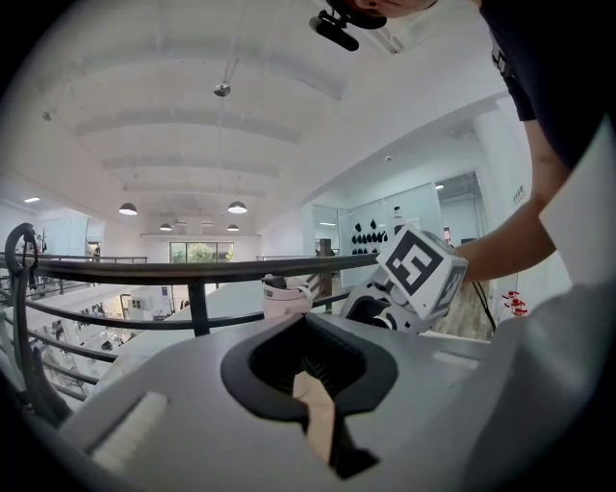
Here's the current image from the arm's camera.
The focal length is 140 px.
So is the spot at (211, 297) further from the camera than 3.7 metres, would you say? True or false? False
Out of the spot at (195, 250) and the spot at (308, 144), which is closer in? spot at (308, 144)
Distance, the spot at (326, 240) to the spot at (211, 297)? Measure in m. 1.96
